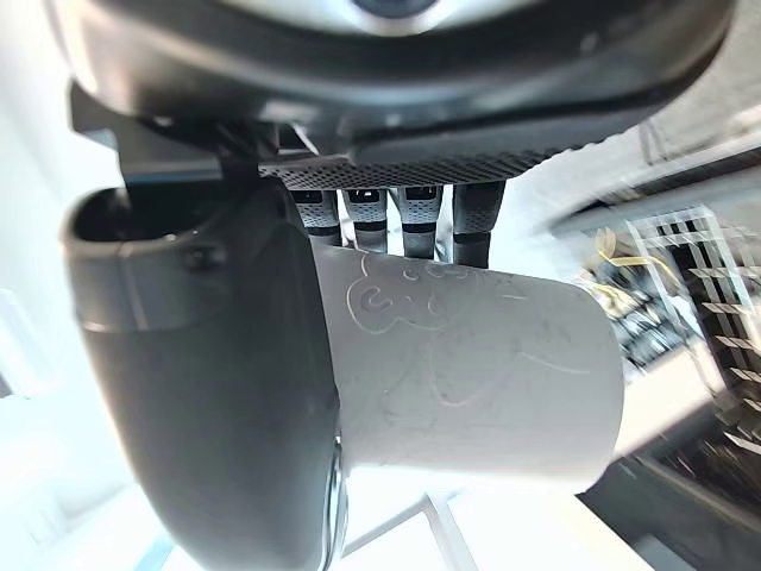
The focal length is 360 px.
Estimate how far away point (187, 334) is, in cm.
4.6
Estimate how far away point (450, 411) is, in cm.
8.4
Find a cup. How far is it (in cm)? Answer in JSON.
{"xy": [477, 356], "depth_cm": 8.8}
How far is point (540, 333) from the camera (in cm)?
9.3
